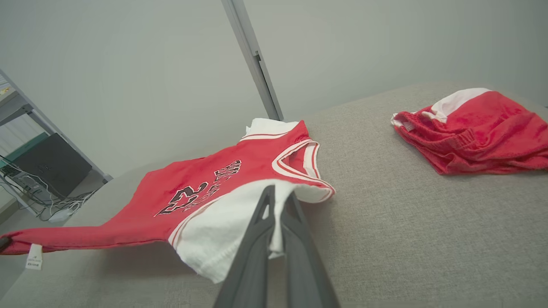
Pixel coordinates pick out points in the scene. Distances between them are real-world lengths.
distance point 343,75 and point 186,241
The distance is about 0.737 m.
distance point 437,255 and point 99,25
The distance is about 1.068 m.
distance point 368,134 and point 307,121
The distance is about 0.162 m.
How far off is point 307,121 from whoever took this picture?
The camera is 0.482 m from point 307,121.
